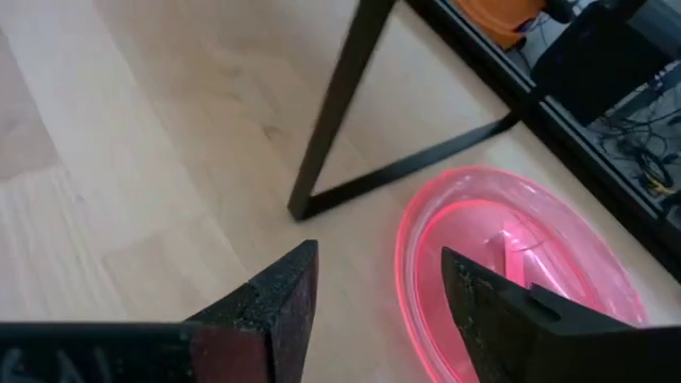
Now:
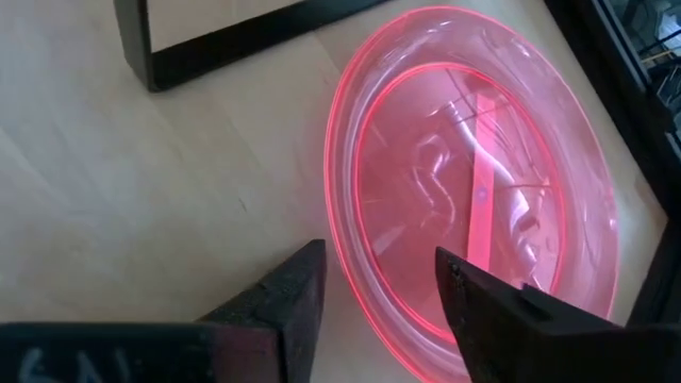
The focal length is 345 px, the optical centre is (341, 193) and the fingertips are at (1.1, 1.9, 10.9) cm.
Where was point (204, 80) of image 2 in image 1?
[326, 215]
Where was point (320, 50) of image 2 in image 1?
[391, 198]
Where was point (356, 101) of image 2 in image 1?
[415, 227]
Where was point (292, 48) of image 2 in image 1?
[374, 195]
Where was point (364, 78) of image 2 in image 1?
[419, 213]
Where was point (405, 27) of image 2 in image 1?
[446, 180]
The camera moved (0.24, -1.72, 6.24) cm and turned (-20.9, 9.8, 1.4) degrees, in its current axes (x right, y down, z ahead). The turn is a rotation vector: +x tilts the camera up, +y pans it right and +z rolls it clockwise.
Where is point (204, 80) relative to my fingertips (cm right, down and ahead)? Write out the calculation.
Same point in image 1: (326, 215)
Lens distortion: small
Corrected for the turn = (326, 215) rotated by (20.9, -9.8, -1.4) degrees = (262, 86)
Parallax in x = 262 − 204 = 58 px
Pixels from centre = 262 − 341 = -79 px
Depth = (focal length × move right − pixels from centre × move ahead) ÷ parallax = (345 × 0.24 − (-79) × 6.24) ÷ 58 = (82.8 − (-492.96)) ÷ 58 = 575.76 ÷ 58 = 9.9 cm
Right of the camera = (x − centre x) × depth ÷ focal length = (204 − 341) × 9.9 ÷ 345 = -3.9 cm
Down from the camera = (y − centre y) × depth ÷ focal length = (80 − 193) × 9.9 ÷ 345 = -3.2 cm
From the fingertips = (right, down, depth) − fingertips = (-3.9, -3.2, 9.9) − (1.1, 1.9, 10.9) = (-5.0, -5.1, -1.0) cm
Would closing now pinch that exact spot? no
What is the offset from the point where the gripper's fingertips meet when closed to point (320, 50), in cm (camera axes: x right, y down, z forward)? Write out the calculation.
Same point in image 1: (391, 198)
Lens distortion: small
Corrected for the turn = (391, 198) rotated by (20.9, -9.8, -1.4) degrees = (331, 67)
Parallax in y = 67 − 50 = 17 px
Pixels from centre = 67 − 193 = -126 px
Depth = (focal length × move down − pixels from centre × move ahead) ÷ parallax = (345 × (-1.72) − (-126) × 6.24) ÷ 17 = (-593.4 − (-786.24)) ÷ 17 = 192.84 ÷ 17 = 11.3 cm
Right of the camera = (x − centre x) × depth ÷ focal length = (320 − 341) × 11.3 ÷ 345 = -0.7 cm
Down from the camera = (y − centre y) × depth ÷ focal length = (50 − 193) × 11.3 ÷ 345 = -4.7 cm
From the fingertips = (right, down, depth) − fingertips = (-0.7, -4.7, 11.3) − (1.1, 1.9, 10.9) = (-1.8, -6.6, 0.4) cm
Would closing now pinch that exact spot? no
